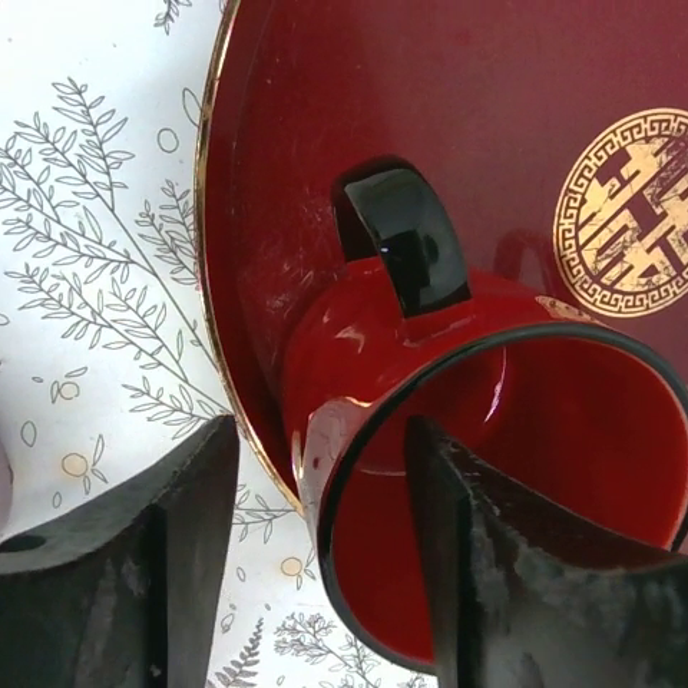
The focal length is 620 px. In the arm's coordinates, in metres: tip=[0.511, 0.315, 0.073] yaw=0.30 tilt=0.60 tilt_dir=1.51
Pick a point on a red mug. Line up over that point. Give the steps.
Red mug: pixel (426, 337)
Going straight down, the gripper lands at: (285, 362)
Gap right in the image ~ 0.016 m
Gap up in the image ~ 0.029 m
Image right, in the arm's axes = (cos(yaw), sin(yaw)) = (cos(0.30), sin(0.30)) = (0.955, 0.296)
Image up, in the arm's axes = (-sin(yaw), cos(yaw)) = (-0.296, 0.955)
Move = gap right * image right + gap up * image up = 0.016 * (0.955, 0.296) + 0.029 * (-0.296, 0.955) = (0.007, 0.032) m
New position = tip + move = (0.511, 0.315) + (0.007, 0.032) = (0.518, 0.347) m
Length of the move = sqrt(0.007**2 + 0.032**2) = 0.033 m
Already lined up (within 0.02 m)? 0.033 >= 0.02, so no
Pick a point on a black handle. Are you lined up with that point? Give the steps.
Black handle: pixel (392, 214)
Going straight down, the gripper lands at: (285, 362)
Gap right in the image ~ 0.010 m
Gap up in the image ~ 0.051 m
Image right, in the arm's axes = (cos(yaw), sin(yaw)) = (cos(0.30), sin(0.30)) = (0.955, 0.296)
Image up, in the arm's axes = (-sin(yaw), cos(yaw)) = (-0.296, 0.955)
Move = gap right * image right + gap up * image up = 0.010 * (0.955, 0.296) + 0.051 * (-0.296, 0.955) = (-0.006, 0.052) m
New position = tip + move = (0.511, 0.315) + (-0.006, 0.052) = (0.505, 0.367) m
Length of the move = sqrt((-0.006)**2 + 0.052**2) = 0.052 m
Lined up (within 0.02 m)? 0.052 >= 0.02, so no
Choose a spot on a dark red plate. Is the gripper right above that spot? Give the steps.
Dark red plate: pixel (661, 146)
Going straight down, the gripper lands at: (285, 362)
Gap right in the image ~ 0.127 m
Gap up in the image ~ 0.064 m
Image right, in the arm's axes = (cos(yaw), sin(yaw)) = (cos(0.30), sin(0.30)) = (0.955, 0.296)
Image up, in the arm's axes = (-sin(yaw), cos(yaw)) = (-0.296, 0.955)
Move = gap right * image right + gap up * image up = 0.127 * (0.955, 0.296) + 0.064 * (-0.296, 0.955) = (0.102, 0.099) m
New position = tip + move = (0.511, 0.315) + (0.102, 0.099) = (0.613, 0.414) m
Length of the move = sqrt(0.102**2 + 0.099**2) = 0.142 m
Lined up (within 0.02 m)? 0.142 >= 0.02, so no
